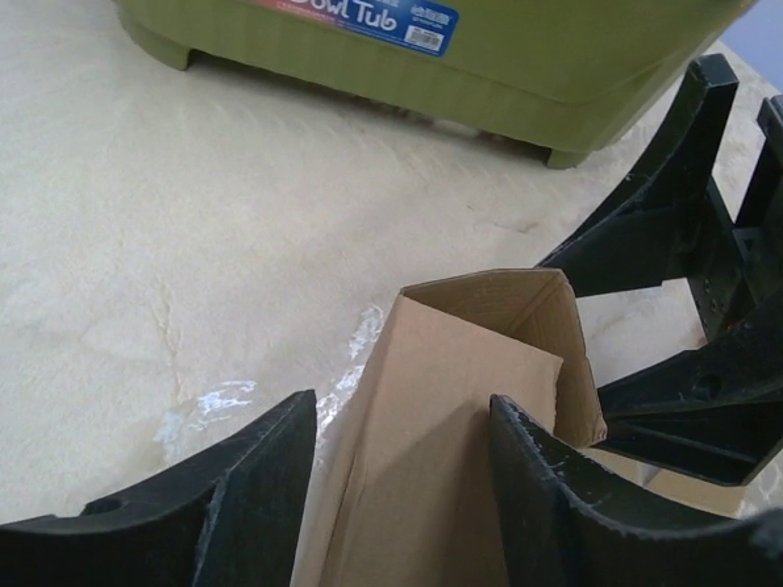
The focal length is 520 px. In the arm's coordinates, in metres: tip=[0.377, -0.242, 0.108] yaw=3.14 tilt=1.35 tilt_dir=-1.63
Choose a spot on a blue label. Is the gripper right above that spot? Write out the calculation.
Blue label: pixel (394, 20)
Going straight down, the gripper lands at: (401, 404)
Error right in the image ≈ -0.006 m
Error up in the image ≈ 0.203 m
Image right, in the arm's axes = (cos(yaw), sin(yaw)) = (cos(3.14), sin(3.14)) = (-1.000, 0.002)
Image up, in the arm's axes = (-sin(yaw), cos(yaw)) = (-0.002, -1.000)
Move = error right * image right + error up * image up = -0.006 * (-1.000, 0.002) + 0.203 * (-0.002, -1.000) = (0.006, -0.203) m
Goal = tip + move = (0.377, -0.242) + (0.006, -0.203) = (0.383, -0.445) m
Distance to move = sqrt(0.006^2 + (-0.203)^2) = 0.203 m
Lined up (within 0.02 m)? 0.203 >= 0.02, so no
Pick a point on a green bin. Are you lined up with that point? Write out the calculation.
Green bin: pixel (527, 73)
Going straight down, the gripper lands at: (401, 404)
Error right in the image ≈ 0.070 m
Error up in the image ≈ 0.202 m
Image right, in the arm's axes = (cos(yaw), sin(yaw)) = (cos(3.14), sin(3.14)) = (-1.000, 0.002)
Image up, in the arm's axes = (-sin(yaw), cos(yaw)) = (-0.002, -1.000)
Move = error right * image right + error up * image up = 0.070 * (-1.000, 0.002) + 0.202 * (-0.002, -1.000) = (-0.070, -0.202) m
Goal = tip + move = (0.377, -0.242) + (-0.070, -0.202) = (0.307, -0.444) m
Distance to move = sqrt((-0.070)^2 + (-0.202)^2) = 0.214 m
Lined up (within 0.02 m)? 0.214 >= 0.02, so no
